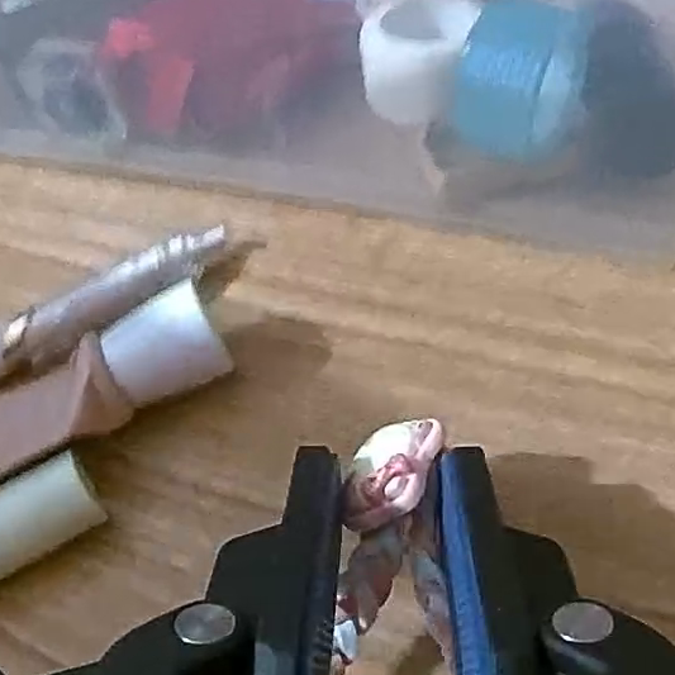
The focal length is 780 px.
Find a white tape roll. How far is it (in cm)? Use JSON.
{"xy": [410, 43], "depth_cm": 15.3}
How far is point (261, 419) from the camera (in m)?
0.162
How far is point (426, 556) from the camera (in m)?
0.120
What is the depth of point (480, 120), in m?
0.163
